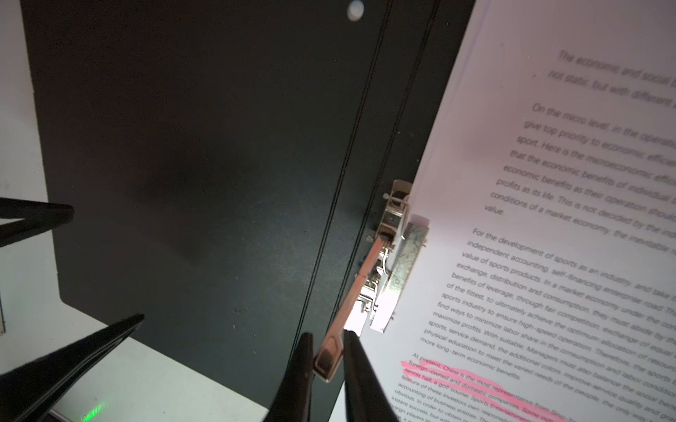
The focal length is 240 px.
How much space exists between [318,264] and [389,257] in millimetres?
44

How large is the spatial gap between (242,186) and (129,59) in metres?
0.099

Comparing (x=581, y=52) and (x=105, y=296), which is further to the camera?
(x=105, y=296)

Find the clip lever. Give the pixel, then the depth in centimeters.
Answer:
(329, 359), 9.1 centimeters

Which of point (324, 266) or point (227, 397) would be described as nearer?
point (324, 266)

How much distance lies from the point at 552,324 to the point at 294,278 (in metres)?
0.147

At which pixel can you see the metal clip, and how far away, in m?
(399,270), 0.138 m

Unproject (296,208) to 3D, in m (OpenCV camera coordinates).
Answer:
(-0.018, -0.001, 0.145)

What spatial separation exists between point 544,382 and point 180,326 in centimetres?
25.6

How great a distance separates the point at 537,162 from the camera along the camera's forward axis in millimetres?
109

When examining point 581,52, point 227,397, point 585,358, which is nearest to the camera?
point 581,52

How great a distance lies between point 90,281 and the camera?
0.703 feet

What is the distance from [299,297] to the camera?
0.532ft

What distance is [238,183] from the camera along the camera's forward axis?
0.491 ft

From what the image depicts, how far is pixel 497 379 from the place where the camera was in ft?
0.467

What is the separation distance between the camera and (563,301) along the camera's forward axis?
12.2 cm

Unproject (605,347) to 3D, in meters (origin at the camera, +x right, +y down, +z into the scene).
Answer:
(0.144, 0.067, 0.123)

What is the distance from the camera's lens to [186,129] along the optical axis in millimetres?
148

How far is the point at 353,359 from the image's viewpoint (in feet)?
0.248
